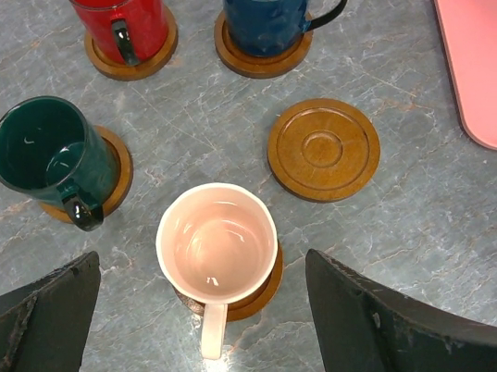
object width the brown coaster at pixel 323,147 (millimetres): 109
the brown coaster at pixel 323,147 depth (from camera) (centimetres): 36
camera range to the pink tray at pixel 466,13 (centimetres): 38
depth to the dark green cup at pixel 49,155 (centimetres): 37
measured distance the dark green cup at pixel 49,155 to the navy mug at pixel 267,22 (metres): 0.25
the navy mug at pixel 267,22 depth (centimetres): 34
